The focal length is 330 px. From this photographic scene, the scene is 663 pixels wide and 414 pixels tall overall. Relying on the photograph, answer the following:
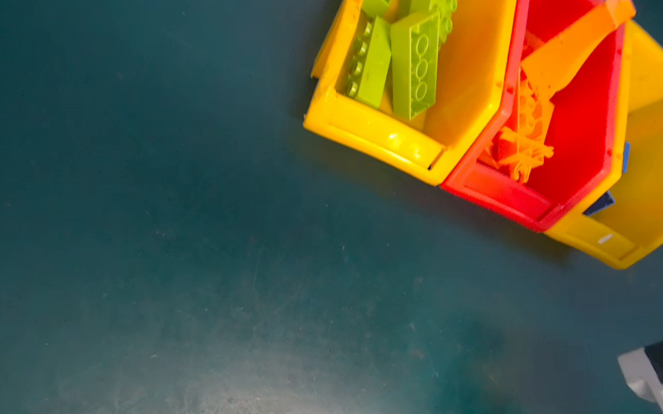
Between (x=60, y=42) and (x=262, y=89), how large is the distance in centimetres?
12.6

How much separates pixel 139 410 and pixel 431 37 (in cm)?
31.9

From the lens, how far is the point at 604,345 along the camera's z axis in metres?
0.36

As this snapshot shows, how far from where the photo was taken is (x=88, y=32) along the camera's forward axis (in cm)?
22.6

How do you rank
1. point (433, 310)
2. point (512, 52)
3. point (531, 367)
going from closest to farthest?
point (512, 52) < point (433, 310) < point (531, 367)

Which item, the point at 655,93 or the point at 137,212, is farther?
the point at 655,93

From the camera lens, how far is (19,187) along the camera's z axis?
0.20m

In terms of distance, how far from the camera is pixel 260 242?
24.2 cm

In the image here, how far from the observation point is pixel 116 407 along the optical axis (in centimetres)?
19.2

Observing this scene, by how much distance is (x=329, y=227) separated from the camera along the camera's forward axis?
263 millimetres

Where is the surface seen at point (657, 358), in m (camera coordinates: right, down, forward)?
(0.233, 0.101, 0.228)

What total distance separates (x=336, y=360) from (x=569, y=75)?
0.918ft

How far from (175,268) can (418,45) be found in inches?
9.21

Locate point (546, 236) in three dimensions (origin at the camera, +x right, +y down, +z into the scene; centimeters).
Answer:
(22.8, 3.1, 35.3)

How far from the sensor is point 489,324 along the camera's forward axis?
307 millimetres

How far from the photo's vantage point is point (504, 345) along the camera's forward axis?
31.0 cm

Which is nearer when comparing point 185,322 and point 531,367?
point 185,322

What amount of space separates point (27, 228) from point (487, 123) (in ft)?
0.99

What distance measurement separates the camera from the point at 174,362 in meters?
0.21

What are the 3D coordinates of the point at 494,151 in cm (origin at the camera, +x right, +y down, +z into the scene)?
(13.6, -4.1, 28.4)

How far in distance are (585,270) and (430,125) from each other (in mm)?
251

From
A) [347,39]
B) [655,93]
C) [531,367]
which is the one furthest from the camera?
[655,93]

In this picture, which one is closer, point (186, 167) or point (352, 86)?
point (186, 167)
